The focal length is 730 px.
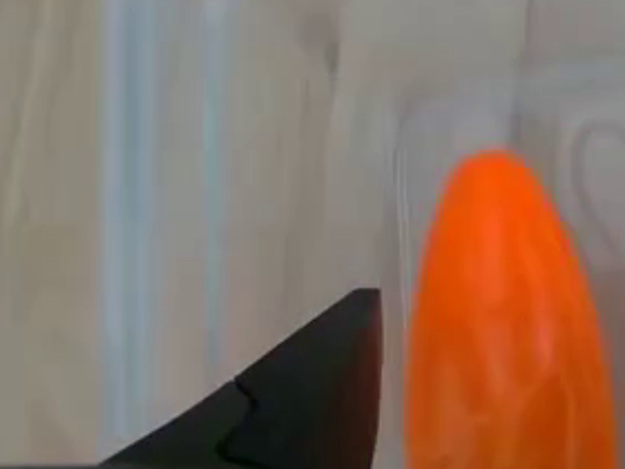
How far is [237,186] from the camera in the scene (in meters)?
0.186

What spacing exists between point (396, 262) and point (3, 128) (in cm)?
12.4

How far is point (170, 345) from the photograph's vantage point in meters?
0.190

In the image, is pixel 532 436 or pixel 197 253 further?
pixel 197 253

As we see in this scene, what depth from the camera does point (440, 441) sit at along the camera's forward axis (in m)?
0.116

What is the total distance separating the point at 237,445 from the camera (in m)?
0.065

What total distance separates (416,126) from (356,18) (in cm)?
3.2

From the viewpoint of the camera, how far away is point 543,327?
11.4cm

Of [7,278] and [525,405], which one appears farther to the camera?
[7,278]

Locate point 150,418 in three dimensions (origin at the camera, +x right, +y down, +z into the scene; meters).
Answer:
(-0.038, 0.045, 0.190)

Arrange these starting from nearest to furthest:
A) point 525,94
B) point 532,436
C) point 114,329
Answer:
point 532,436
point 525,94
point 114,329

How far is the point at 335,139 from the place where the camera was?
0.176 meters

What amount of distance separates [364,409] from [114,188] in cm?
13.0

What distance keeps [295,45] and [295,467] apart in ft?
0.446

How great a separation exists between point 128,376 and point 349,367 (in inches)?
4.88

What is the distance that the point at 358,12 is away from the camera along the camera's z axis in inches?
6.95

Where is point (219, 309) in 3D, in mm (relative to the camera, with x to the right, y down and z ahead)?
(-21, 18, 185)

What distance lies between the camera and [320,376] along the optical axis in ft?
0.256

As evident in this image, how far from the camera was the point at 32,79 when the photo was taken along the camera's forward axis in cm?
21.9

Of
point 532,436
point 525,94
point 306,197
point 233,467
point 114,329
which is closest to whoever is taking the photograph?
point 233,467

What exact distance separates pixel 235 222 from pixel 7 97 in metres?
0.084

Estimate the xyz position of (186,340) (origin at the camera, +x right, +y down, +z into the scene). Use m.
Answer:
(-0.030, 0.026, 0.188)

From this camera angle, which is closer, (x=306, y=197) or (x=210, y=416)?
(x=210, y=416)
